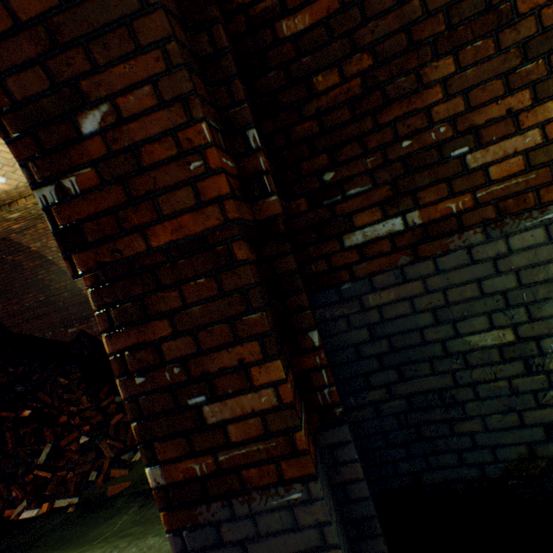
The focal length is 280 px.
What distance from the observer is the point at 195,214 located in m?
1.01

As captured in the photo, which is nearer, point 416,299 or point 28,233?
point 416,299

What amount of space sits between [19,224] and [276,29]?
5933 millimetres

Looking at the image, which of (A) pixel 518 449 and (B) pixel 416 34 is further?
(A) pixel 518 449

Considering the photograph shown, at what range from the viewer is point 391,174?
4.91 feet

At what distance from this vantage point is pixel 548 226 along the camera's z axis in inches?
53.7

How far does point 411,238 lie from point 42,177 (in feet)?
5.54

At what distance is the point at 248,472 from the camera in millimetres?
1066

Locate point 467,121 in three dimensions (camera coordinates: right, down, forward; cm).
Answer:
(95, -77, 137)

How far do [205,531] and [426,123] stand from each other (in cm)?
210

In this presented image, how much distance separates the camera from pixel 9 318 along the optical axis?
24.0 feet

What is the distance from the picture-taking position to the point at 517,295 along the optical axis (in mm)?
1433

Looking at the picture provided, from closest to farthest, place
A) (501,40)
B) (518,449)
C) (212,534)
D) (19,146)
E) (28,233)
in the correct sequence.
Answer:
(19,146) → (212,534) → (501,40) → (518,449) → (28,233)

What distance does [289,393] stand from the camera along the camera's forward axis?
3.40 feet

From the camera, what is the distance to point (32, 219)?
16.5ft

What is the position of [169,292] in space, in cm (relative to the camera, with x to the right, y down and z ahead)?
(-41, 6, 107)

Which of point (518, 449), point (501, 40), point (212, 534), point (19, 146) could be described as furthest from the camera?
point (518, 449)

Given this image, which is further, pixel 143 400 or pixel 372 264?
pixel 372 264

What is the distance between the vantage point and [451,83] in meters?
1.35

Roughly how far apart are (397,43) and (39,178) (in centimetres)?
168

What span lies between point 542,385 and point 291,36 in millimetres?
2208

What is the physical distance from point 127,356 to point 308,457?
800 mm

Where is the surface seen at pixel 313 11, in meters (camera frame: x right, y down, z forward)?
(0.18, -1.28, 1.33)
